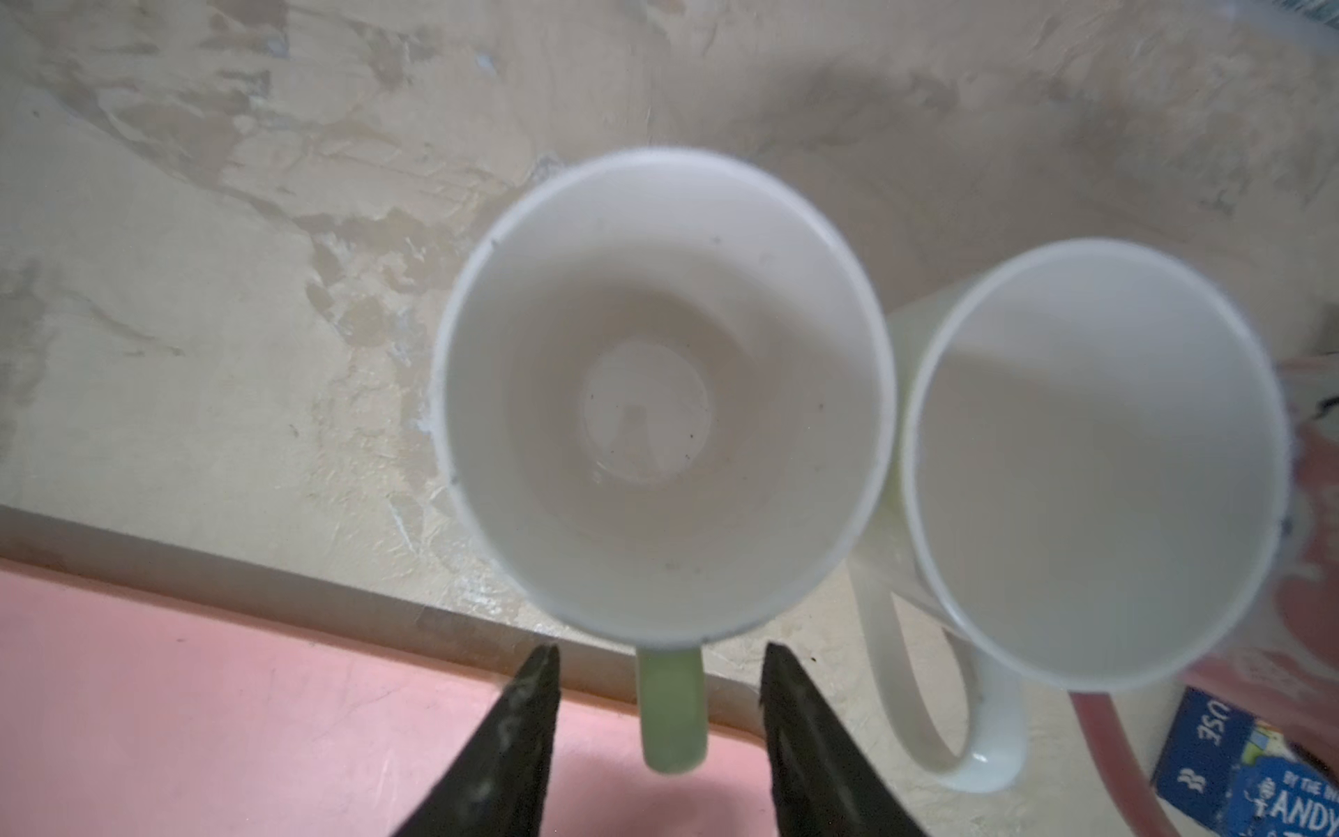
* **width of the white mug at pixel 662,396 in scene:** 3.2 inches
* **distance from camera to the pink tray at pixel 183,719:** 6.6 inches
